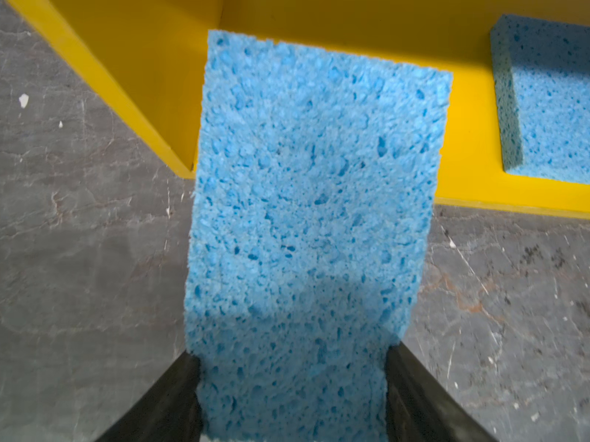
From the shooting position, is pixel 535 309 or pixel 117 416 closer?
pixel 117 416

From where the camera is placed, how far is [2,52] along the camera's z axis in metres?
0.18

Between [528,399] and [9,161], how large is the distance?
359 millimetres

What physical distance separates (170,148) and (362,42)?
0.16 m

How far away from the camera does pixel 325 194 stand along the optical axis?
72 mm

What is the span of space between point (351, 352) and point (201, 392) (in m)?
0.05

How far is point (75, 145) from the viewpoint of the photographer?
0.556 ft

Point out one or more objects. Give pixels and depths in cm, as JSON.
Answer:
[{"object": "yellow bottom board", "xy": [470, 153], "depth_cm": 17.3}, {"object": "light blue sponge", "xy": [309, 192], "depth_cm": 7.2}]

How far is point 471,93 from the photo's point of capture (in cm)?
18.3

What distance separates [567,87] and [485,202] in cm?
9.9

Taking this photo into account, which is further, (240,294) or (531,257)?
(531,257)

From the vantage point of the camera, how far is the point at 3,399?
138 mm

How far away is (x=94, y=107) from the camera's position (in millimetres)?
176

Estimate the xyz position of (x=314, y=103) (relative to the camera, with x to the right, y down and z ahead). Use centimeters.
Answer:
(0.6, -3.2, 7.0)

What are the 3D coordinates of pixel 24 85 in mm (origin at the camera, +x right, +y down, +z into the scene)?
(-198, -93, 177)

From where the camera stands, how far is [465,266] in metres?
0.17

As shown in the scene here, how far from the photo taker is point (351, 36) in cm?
18.7
